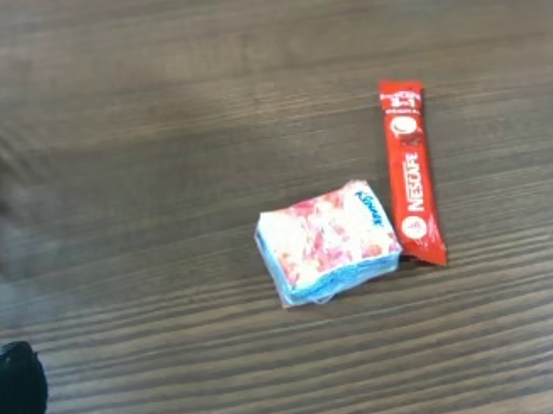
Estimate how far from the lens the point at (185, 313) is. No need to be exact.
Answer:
31 centimetres
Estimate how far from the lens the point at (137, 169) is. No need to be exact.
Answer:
37 centimetres
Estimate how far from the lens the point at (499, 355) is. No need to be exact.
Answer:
29 centimetres
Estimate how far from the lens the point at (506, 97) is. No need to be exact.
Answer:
41 centimetres
